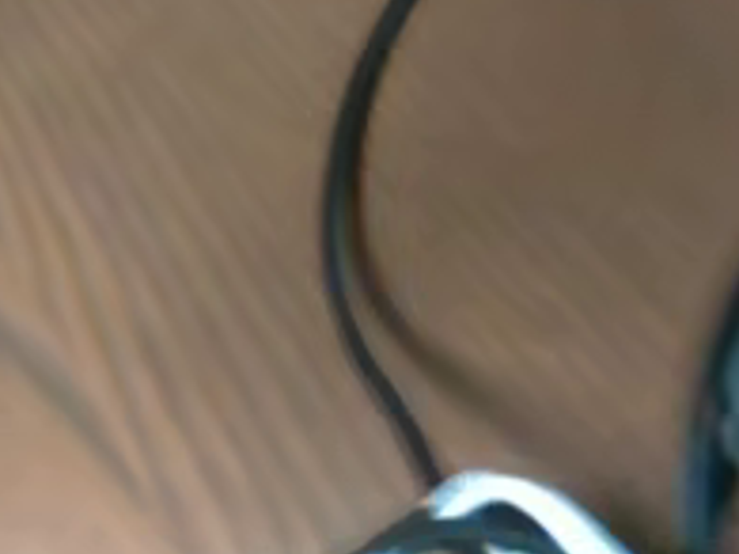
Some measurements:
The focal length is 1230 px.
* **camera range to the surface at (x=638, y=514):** 23 cm
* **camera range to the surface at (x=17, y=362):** 30 cm
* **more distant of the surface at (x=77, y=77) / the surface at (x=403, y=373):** the surface at (x=77, y=77)
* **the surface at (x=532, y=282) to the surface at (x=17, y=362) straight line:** 13 cm
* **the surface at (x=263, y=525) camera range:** 25 cm
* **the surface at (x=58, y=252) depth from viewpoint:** 31 cm
